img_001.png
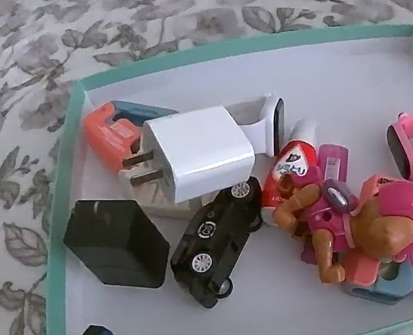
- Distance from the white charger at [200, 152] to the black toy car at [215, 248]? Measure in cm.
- ~4.8 centimetres
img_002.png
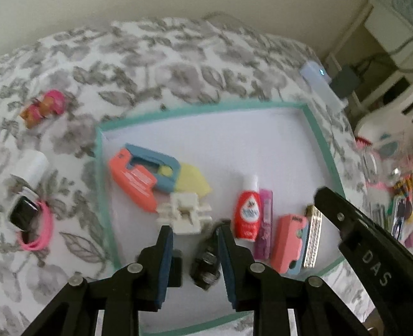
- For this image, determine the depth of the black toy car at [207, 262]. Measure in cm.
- ~16.5 centimetres
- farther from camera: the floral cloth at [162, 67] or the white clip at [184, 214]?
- the floral cloth
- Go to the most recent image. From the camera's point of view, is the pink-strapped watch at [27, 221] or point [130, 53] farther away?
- point [130, 53]
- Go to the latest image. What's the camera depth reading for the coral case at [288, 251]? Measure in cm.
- ~19.0 centimetres
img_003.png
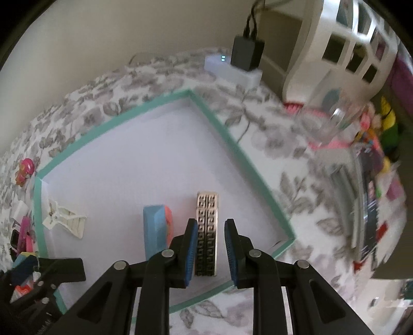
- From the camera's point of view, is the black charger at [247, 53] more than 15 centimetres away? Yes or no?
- yes
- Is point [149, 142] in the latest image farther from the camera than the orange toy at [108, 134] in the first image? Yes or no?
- no
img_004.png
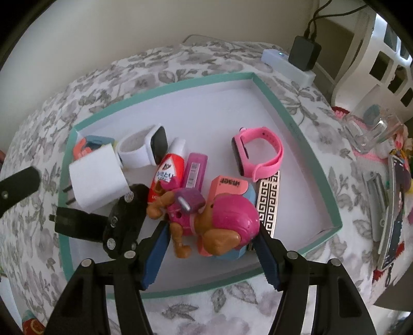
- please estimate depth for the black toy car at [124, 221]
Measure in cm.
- ~11.8 centimetres
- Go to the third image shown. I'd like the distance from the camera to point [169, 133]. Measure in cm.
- ~20.0 centimetres
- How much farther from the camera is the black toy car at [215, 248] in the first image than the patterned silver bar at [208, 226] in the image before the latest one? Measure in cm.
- 4.4 centimetres
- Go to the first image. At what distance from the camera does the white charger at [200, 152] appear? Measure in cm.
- ~17.4 centimetres
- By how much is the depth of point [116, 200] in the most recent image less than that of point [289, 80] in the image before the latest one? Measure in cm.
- 7.1 centimetres
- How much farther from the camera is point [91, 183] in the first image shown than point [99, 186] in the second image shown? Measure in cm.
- 9.3 centimetres
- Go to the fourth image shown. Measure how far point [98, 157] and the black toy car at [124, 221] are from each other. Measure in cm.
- ~5.8 centimetres
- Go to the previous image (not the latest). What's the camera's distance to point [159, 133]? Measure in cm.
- ~20.0 centimetres
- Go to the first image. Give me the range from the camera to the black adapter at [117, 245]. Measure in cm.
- ~17.3 centimetres
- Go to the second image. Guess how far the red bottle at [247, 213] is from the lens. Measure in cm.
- ~19.7 centimetres
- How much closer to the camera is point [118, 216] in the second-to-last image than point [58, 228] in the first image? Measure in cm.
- 6.4 centimetres
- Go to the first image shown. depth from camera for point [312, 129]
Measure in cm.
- ~23.8 centimetres
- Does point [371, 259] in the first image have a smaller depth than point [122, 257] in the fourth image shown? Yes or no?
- no
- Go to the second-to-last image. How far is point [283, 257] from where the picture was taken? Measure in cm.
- ~14.6 centimetres
